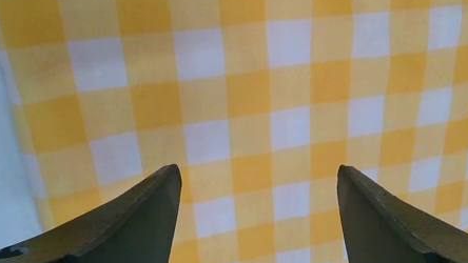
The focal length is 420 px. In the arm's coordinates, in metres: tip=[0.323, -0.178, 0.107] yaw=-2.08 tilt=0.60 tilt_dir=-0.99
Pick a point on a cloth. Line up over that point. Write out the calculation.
Cloth: pixel (257, 27)
Going straight down, the gripper lands at: (210, 104)
Error right in the image ≈ 0.027 m
Error up in the image ≈ 0.040 m
Image right, in the arm's axes = (cos(yaw), sin(yaw)) = (cos(-2.08), sin(-2.08)) = (-0.487, -0.873)
Image up, in the arm's axes = (-sin(yaw), cos(yaw)) = (0.873, -0.487)
Move = error right × image right + error up × image up = 0.027 × (-0.487, -0.873) + 0.040 × (0.873, -0.487) = (0.022, -0.043) m
New position = tip + move = (0.323, -0.178) + (0.022, -0.043) = (0.345, -0.221) m
Distance to move = √(0.022² + (-0.043)²) = 0.048 m
Already lined up (within 0.02 m)? 0.048 ≥ 0.02, so no
